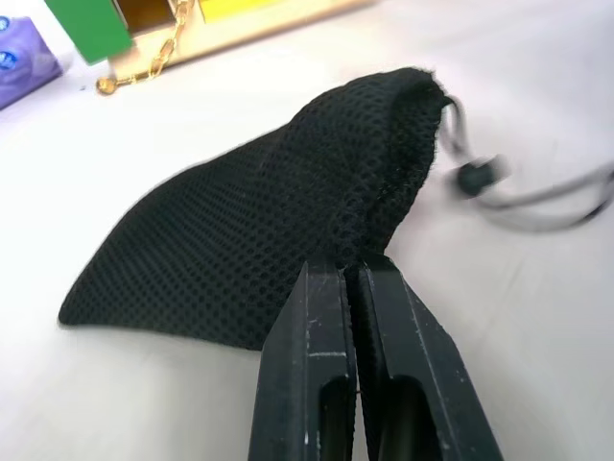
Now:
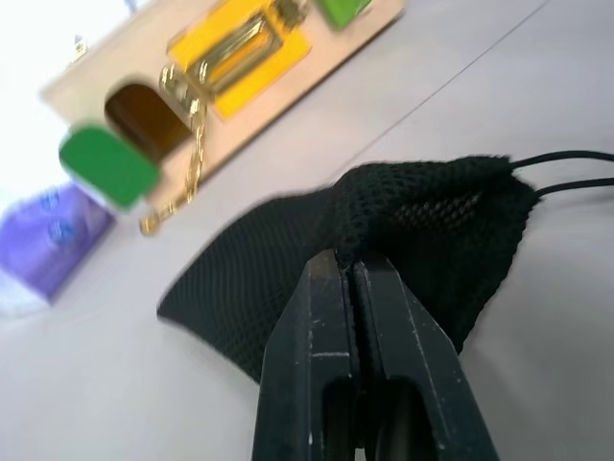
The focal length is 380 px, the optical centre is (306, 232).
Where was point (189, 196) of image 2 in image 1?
[151, 75]
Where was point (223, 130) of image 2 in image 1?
[202, 29]
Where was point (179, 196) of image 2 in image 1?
[142, 71]
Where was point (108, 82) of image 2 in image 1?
out of view
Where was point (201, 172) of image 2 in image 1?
[170, 59]
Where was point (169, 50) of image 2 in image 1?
out of view
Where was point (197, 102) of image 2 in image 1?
out of view
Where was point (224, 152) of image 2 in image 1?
[195, 49]
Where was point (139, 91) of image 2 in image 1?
out of view
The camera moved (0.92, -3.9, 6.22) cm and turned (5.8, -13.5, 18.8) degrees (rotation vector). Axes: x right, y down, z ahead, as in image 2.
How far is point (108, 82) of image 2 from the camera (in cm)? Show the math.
Same point in image 1: out of view, so can't triangulate
Depth by eye ≈ 28.4 cm
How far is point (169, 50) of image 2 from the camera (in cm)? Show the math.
Same point in image 1: out of view, so can't triangulate
Depth by eye ≈ 29.2 cm
